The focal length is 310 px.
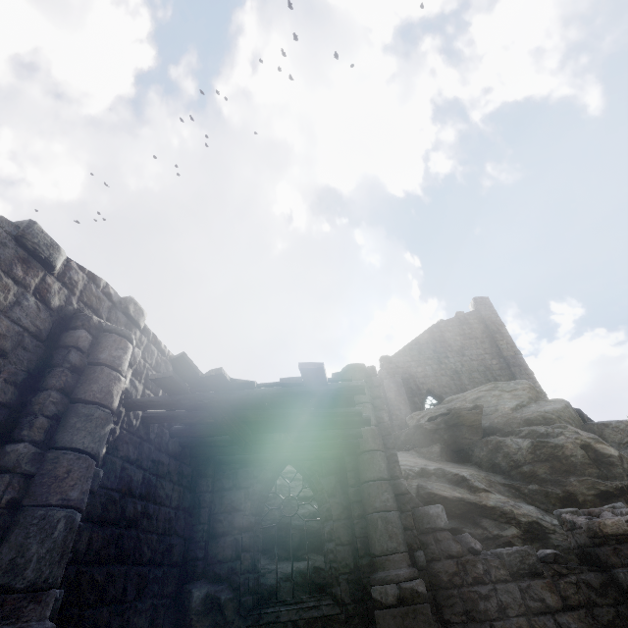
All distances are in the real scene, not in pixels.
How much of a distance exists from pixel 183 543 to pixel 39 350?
5254mm

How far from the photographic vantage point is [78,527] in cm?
413

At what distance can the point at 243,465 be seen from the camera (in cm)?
823

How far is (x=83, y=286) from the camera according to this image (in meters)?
5.24

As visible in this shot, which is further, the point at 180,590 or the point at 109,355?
the point at 180,590

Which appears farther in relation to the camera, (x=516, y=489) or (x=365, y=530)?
(x=516, y=489)

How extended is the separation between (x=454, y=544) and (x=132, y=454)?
6.79 m

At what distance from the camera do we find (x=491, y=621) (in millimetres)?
5895

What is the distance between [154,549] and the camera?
5.95 meters

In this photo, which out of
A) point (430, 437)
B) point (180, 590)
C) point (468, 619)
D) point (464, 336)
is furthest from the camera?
point (464, 336)

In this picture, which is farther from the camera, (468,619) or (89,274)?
(468,619)

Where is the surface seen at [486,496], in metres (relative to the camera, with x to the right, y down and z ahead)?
(5.27, 5.57, 9.61)

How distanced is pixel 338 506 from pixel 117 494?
15.3 feet

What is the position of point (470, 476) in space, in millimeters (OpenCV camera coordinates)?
(5276, 5475, 10586)

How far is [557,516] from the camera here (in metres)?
7.39

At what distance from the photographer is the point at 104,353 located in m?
4.84

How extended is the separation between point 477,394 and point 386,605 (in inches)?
564

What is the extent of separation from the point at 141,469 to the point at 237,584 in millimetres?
3357

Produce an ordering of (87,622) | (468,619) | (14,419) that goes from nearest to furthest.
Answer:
(14,419) < (87,622) < (468,619)

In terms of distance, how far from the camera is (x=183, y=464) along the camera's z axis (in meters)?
7.45

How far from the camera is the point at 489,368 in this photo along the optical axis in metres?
23.5

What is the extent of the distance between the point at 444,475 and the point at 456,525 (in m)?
1.73

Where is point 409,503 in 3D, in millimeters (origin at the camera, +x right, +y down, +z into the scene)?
(2148, 4264, 7051)
